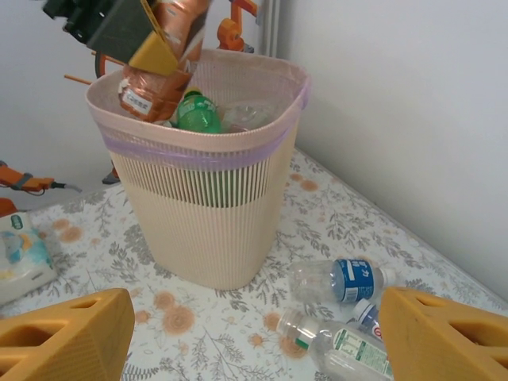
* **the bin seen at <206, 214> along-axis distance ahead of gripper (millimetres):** 265
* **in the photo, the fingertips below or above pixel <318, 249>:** below
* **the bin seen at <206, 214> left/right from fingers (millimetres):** left: 60
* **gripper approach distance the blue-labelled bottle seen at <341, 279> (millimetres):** 289
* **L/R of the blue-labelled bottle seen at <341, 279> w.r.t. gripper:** right
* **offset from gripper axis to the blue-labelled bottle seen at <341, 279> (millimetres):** right: 129 / down: 254
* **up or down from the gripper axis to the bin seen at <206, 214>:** down
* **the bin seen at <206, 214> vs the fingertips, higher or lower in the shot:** higher
